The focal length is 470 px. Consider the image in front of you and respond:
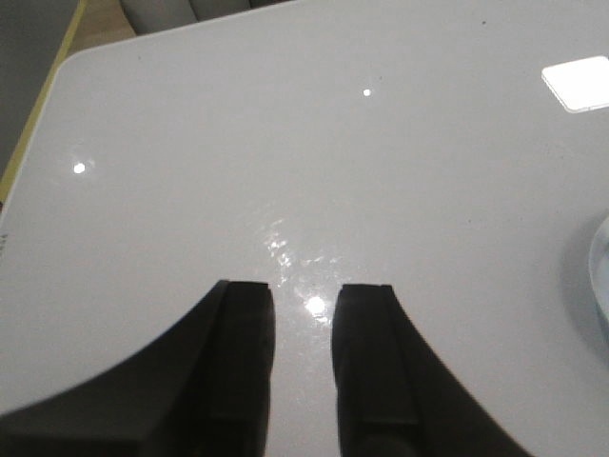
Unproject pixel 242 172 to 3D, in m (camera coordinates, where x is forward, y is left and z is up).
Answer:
(0.517, 0.070, 0.038)

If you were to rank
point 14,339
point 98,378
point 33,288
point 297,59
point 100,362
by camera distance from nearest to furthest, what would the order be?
point 98,378
point 100,362
point 14,339
point 33,288
point 297,59

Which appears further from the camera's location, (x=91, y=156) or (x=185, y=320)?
(x=91, y=156)

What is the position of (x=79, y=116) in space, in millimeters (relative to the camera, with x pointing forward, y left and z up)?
(646, 310, 125)

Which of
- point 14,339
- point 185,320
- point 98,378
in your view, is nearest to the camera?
point 98,378

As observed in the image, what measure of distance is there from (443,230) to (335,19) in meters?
0.408

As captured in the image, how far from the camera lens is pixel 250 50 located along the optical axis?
676mm

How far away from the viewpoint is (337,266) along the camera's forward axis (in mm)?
416

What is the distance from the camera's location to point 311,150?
0.519 m

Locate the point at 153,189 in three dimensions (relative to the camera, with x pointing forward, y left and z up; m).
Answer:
(0.525, 0.170, 0.020)

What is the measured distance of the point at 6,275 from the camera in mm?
481

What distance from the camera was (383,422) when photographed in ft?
0.236

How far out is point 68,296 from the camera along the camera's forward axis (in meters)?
0.449

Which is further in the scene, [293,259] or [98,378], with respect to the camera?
[293,259]

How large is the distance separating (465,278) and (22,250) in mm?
448

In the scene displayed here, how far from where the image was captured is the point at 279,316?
0.394 meters

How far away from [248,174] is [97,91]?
0.318 metres

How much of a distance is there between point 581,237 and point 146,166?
0.454m

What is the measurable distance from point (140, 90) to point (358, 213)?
392 millimetres

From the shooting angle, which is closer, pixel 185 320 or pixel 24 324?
pixel 185 320

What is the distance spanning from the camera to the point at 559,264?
37.8cm

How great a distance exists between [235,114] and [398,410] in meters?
0.543

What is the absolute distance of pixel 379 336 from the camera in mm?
95
